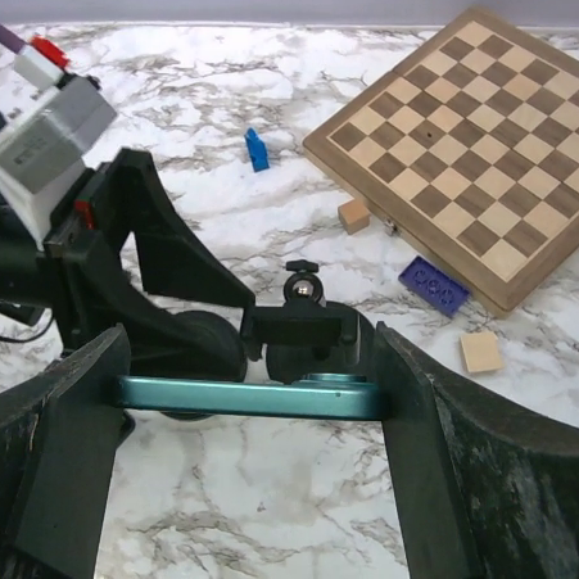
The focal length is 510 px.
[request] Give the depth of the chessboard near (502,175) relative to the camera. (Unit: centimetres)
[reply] roughly 51.4 cm
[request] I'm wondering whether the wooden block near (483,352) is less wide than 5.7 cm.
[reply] yep
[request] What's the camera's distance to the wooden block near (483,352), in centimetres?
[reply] roughly 45.3 cm
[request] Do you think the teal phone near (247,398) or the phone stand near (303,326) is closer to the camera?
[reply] the teal phone
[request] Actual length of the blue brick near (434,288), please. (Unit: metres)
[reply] roughly 0.065 m
